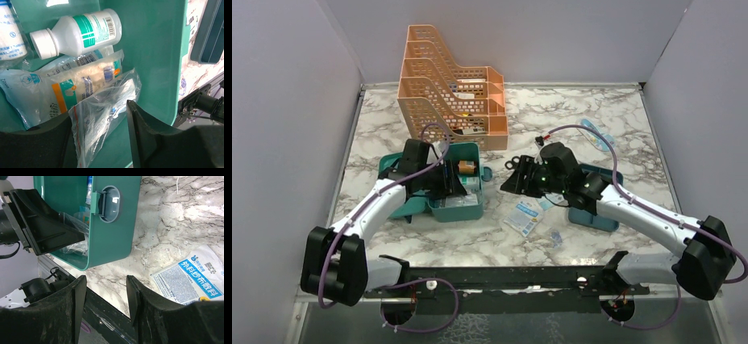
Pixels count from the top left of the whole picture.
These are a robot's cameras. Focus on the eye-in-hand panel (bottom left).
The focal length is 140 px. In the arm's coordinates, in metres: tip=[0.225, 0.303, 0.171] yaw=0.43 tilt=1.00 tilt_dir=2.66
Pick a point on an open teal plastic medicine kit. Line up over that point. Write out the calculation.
Open teal plastic medicine kit: pixel (112, 242)
Where the gripper would land: (164, 261)
Offset right in the picture ≈ -0.059 m
Offset up in the picture ≈ 0.035 m
Picture right, in the arm's axes = (cos(yaw), sin(yaw)) = (cos(0.43), sin(0.43)) = (0.909, 0.417)
Picture up, in the arm's axes = (-sin(yaw), cos(yaw)) = (-0.417, 0.909)
Move = offset right × picture right + offset up × picture up = -0.059 × (0.909, 0.417) + 0.035 × (-0.417, 0.909) = (-0.068, 0.007) m
Goal = tip + move = (0.225, 0.303) + (-0.068, 0.007) = (0.157, 0.310) m
Distance to move = √((-0.068)² + 0.007²) = 0.068 m
Lined up before moving (within 0.02 m)? 0.068 ≥ 0.02, so no
